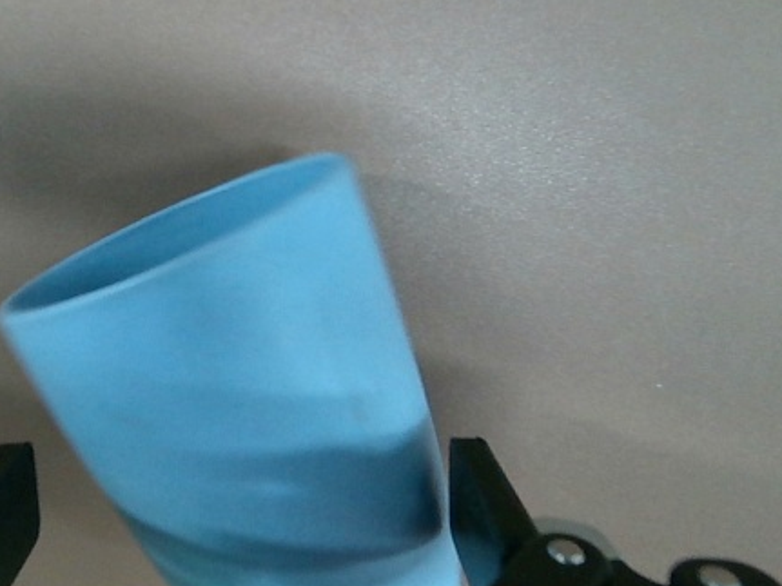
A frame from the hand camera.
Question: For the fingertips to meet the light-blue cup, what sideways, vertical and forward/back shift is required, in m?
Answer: left: 0.001, up: 0.039, back: 0.041

